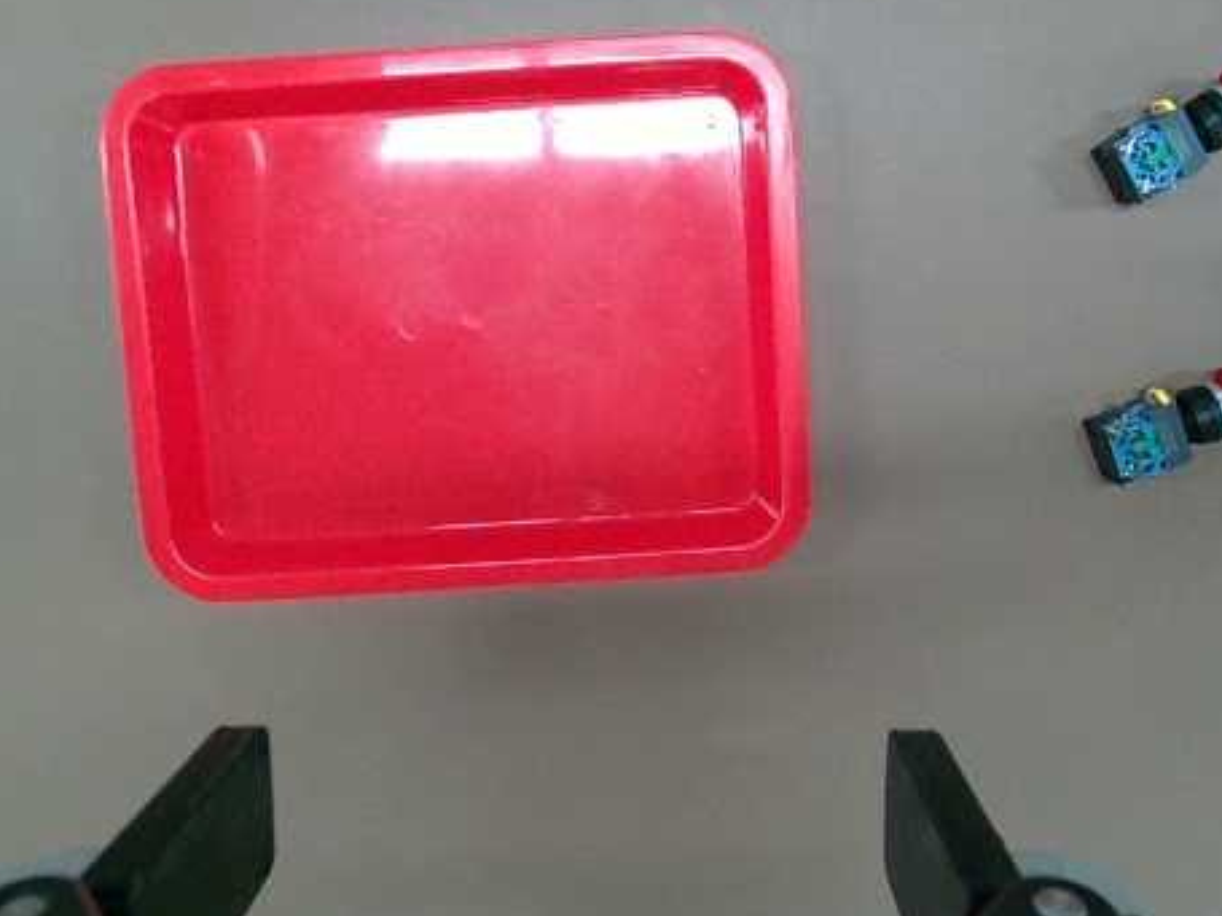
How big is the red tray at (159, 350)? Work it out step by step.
Actual size ≈ 33.3 cm
Edge pixels: (122, 338), (800, 297)
Apparent size = sqrt((800 - 122)^2 + (338 - 297)^2) = 679 px
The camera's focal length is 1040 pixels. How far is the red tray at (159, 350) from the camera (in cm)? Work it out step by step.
Depth = focal length * actual size / apparent size = 1040 * 33.3 / 679 = 51.0 cm
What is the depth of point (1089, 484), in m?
0.551
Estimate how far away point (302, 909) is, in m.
0.570
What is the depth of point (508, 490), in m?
0.547
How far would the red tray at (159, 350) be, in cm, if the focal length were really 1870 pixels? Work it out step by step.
Depth = focal length * actual size / apparent size = 1870 * 33.3 / 679 = 91.7 cm
